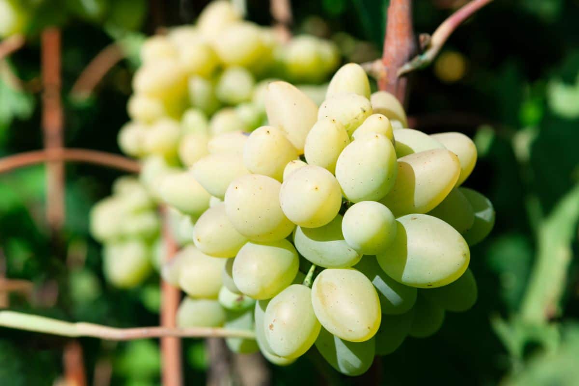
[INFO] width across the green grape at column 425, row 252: 2.2 centimeters
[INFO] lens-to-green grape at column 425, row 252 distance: 24.4 centimeters
